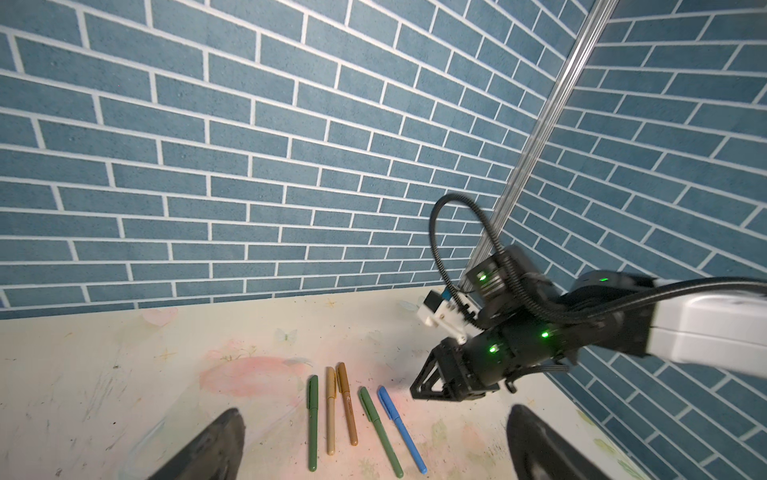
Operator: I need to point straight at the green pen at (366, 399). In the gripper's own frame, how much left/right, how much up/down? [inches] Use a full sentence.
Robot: To center the green pen at (366, 399) on the tool axis, the gripper moves 0.3 in left and 12.9 in down.
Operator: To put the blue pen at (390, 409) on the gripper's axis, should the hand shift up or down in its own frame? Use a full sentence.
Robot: To aim directly at the blue pen at (390, 409), the end effector must shift, in its own frame, down.
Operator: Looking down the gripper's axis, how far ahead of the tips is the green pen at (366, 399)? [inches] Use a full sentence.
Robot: In the gripper's forward direction, the gap from the tips to the green pen at (366, 399) measures 10.4 in.
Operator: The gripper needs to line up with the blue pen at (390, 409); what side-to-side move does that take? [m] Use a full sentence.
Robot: With respect to the gripper tips, the lateral displacement of the blue pen at (390, 409) is 0.034 m right.
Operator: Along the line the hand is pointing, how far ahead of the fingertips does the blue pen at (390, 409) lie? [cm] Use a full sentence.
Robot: The forward offset of the blue pen at (390, 409) from the gripper's fingertips along the gripper's pointing direction is 25.2 cm.
